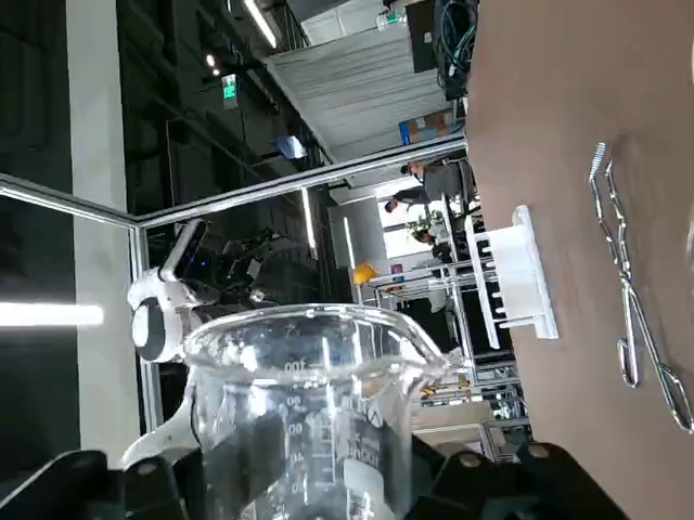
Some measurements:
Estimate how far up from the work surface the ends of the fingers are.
21.3 cm.
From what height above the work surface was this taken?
16.4 cm.
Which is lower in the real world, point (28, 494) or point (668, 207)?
Point (668, 207).
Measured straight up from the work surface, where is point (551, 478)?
14.8 cm.
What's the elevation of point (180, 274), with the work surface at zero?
44.8 cm.
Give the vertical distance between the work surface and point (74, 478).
24.8 cm.
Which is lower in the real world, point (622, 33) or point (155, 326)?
Point (622, 33).
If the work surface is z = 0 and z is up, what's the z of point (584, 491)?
14.3 cm.
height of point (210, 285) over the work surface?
42.2 cm.
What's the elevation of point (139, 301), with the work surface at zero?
51.6 cm.
